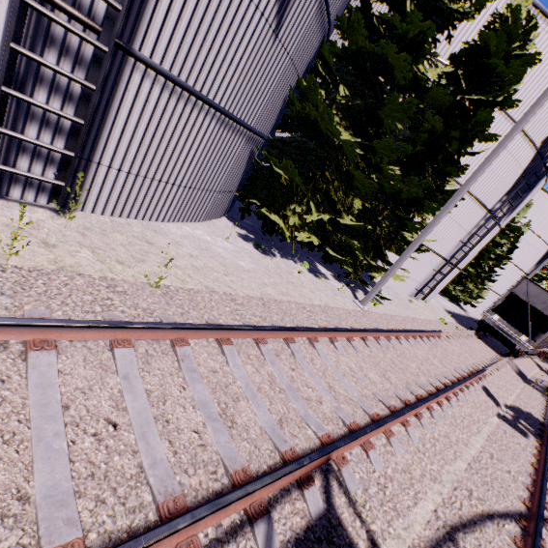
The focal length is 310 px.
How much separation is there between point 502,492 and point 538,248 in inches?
1321

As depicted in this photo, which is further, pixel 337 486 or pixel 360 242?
pixel 360 242

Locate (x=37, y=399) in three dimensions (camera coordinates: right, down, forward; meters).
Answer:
(-2.04, 1.08, 2.57)

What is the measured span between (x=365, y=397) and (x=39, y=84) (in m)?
7.13

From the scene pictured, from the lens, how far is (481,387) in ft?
35.4

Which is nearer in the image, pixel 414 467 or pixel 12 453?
pixel 12 453

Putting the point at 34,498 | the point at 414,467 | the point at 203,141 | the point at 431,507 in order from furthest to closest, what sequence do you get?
the point at 203,141 → the point at 414,467 → the point at 431,507 → the point at 34,498

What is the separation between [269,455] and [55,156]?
5.41 metres

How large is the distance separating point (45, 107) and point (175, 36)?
2.26 m

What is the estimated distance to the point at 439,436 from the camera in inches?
245

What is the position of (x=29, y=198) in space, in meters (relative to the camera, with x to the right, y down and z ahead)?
(-4.02, -1.23, 5.03)

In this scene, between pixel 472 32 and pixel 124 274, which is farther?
pixel 472 32

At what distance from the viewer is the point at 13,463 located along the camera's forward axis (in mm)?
2156

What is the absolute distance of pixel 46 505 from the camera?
205 cm

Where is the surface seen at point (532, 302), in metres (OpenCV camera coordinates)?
(14.64, 1.68, 17.90)

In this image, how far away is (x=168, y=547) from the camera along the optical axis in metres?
2.20

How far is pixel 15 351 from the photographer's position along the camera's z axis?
111 inches

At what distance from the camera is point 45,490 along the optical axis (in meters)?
2.13

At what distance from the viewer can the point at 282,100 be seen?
8596 millimetres

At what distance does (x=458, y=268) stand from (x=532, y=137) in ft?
24.3

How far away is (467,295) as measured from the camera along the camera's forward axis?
2768 cm

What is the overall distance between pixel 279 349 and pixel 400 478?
8.60 ft

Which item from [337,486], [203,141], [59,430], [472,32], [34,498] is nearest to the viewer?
[34,498]
